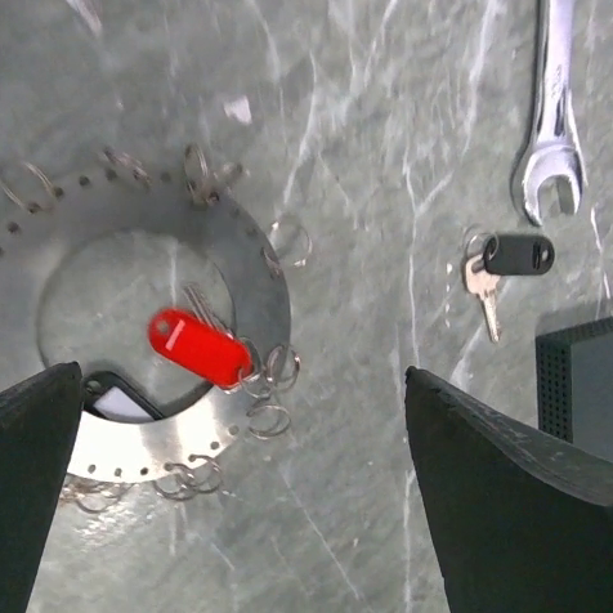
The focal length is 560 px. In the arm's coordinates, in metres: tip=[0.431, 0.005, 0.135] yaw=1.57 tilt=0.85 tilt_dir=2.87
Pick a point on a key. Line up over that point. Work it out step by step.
Key: pixel (517, 254)
Where the gripper would land: (182, 331)
Error right in the image ≈ 0.186 m
Error up in the image ≈ 0.038 m
Image right, in the arm's axes = (cos(yaw), sin(yaw)) = (cos(1.57), sin(1.57)) = (0.001, 1.000)
Image up, in the arm's axes = (-sin(yaw), cos(yaw)) = (-1.000, 0.001)
Move = error right * image right + error up * image up = 0.186 * (0.001, 1.000) + 0.038 * (-1.000, 0.001) = (-0.038, 0.186) m
Goal = tip + move = (0.431, 0.005) + (-0.038, 0.186) = (0.393, 0.191) m
Distance to move = sqrt((-0.038)^2 + 0.186^2) = 0.190 m
Lined up before moving (within 0.02 m)? 0.190 >= 0.02, so no
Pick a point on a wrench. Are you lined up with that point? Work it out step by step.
Wrench: pixel (551, 161)
Where the gripper would land: (182, 331)
Error right in the image ≈ 0.198 m
Error up in the image ≈ 0.087 m
Image right, in the arm's axes = (cos(yaw), sin(yaw)) = (cos(1.57), sin(1.57)) = (0.001, 1.000)
Image up, in the arm's axes = (-sin(yaw), cos(yaw)) = (-1.000, 0.001)
Move = error right * image right + error up * image up = 0.198 * (0.001, 1.000) + 0.087 * (-1.000, 0.001) = (-0.087, 0.198) m
Goal = tip + move = (0.431, 0.005) + (-0.087, 0.198) = (0.344, 0.203) m
Distance to move = sqrt((-0.087)^2 + 0.198^2) = 0.216 m
Lined up (within 0.02 m)? 0.216 >= 0.02, so no
